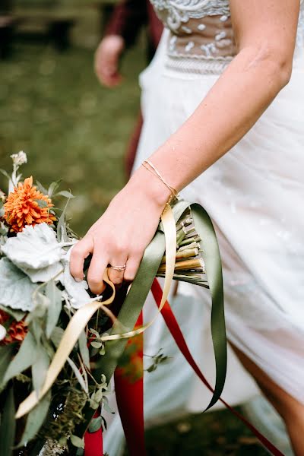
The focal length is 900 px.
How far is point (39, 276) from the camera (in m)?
1.087
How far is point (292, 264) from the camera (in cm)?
133.4
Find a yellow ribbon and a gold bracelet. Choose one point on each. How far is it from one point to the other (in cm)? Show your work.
Yellow ribbon: pixel (92, 309), depth ≈ 107.2 cm
Gold bracelet: pixel (161, 178), depth ≈ 114.3 cm
Gap in the image plane ≈ 18.1 cm
Depth gap = 114.3 - 107.2 = 7.1 cm
Total distance = √(gap in the image plane² + depth gap²) = √(18.1² + 7.1²) = 19.4 cm
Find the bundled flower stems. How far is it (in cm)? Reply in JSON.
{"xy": [187, 254], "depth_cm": 117.0}
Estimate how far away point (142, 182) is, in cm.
114.2
